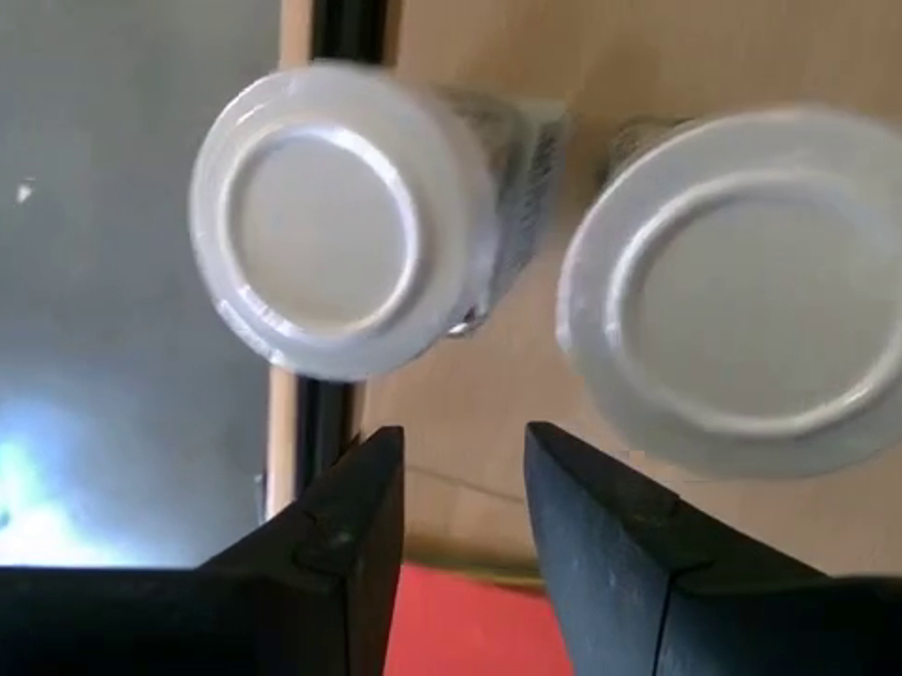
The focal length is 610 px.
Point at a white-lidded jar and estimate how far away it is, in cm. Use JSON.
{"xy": [359, 186], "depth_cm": 7.7}
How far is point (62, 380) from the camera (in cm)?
156.0
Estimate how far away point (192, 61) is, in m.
1.130
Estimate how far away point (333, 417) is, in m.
0.261
